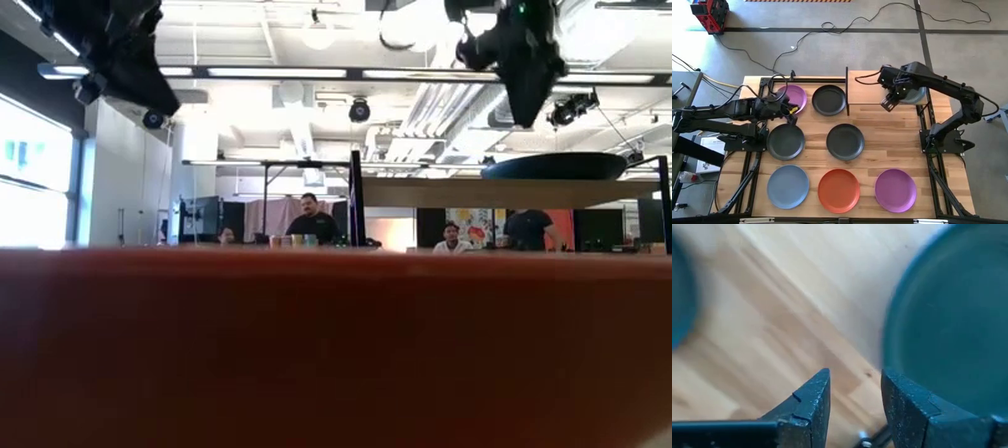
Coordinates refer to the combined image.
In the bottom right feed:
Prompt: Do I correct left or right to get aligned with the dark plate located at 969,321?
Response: right

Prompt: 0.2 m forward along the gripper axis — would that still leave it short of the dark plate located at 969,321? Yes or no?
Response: No

